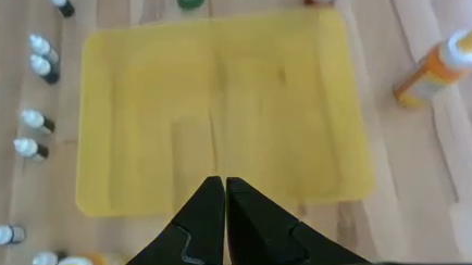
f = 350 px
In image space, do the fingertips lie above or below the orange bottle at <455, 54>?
Below
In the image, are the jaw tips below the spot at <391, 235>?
No
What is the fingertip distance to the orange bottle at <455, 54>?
Approx. 11 in
